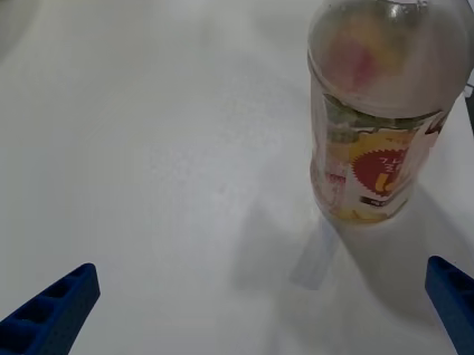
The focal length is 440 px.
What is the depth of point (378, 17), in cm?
15.1
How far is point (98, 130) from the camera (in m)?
0.352
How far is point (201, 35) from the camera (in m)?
0.388
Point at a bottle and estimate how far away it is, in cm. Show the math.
Location: (385, 61)
Edge pixels: (319, 10), (468, 77)
Span in pixels = sqrt((468 - 319)^2 + (77 - 10)^2) = 163 px
Actual span: about 6.3 cm
Distance from the camera = focal length * actual span / span in pixels = 440 * 6.3 / 163 = 17.0 cm
